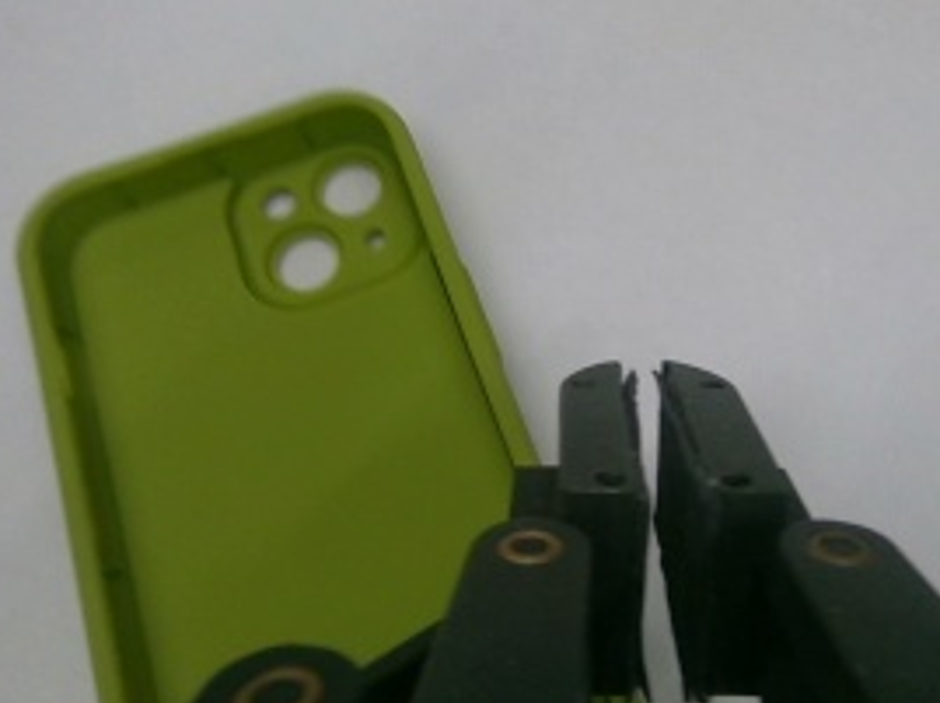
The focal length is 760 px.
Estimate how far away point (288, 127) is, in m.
0.15
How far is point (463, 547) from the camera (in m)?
0.13
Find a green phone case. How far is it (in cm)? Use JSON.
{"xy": [291, 445], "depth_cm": 13.8}
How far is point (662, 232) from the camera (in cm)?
15.2
